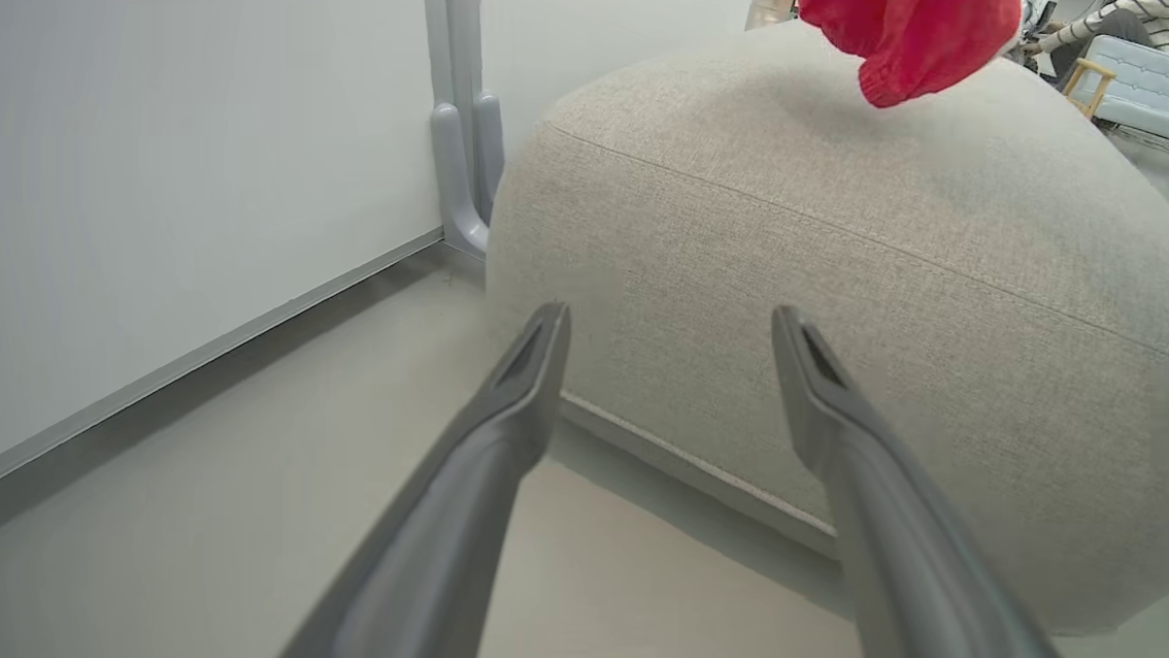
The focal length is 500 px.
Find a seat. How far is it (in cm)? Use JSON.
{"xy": [871, 247], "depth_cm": 29.3}
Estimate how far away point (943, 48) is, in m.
0.303
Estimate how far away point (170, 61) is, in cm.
34.6
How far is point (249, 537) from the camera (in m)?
0.397
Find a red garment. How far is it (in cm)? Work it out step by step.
Location: (913, 9)
Edges: (806, 23), (1019, 23)
Size in pixels = 1019 - 806 = 213 px
Actual size ≈ 12.6 cm
Depth = focal length · actual size / size in pixels = 500 · 12.6 / 213 = 29.6 cm
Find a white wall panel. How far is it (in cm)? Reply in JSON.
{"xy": [202, 144], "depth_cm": 38.5}
